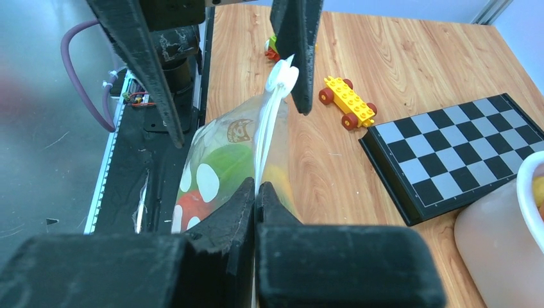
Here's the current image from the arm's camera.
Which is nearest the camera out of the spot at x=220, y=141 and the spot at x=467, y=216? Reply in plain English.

The spot at x=220, y=141, I think.

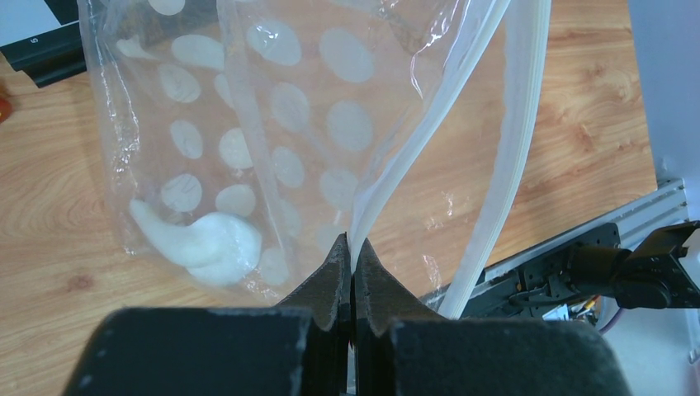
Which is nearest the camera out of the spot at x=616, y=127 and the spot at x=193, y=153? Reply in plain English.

The spot at x=193, y=153, I think.

